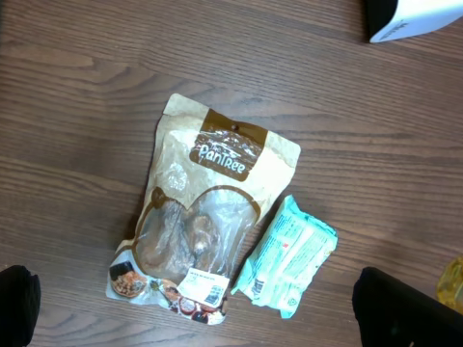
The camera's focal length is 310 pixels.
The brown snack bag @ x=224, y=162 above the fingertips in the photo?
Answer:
yes
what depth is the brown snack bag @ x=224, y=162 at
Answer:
13.3in
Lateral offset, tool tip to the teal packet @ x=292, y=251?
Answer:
right 4.6in
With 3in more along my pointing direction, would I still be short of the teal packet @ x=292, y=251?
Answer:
yes
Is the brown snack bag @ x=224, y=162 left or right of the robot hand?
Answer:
right
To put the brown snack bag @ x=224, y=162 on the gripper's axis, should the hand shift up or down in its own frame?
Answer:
down
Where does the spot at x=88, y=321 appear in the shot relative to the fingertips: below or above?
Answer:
below
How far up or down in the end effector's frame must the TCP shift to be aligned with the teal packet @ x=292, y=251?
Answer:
down 6.0in
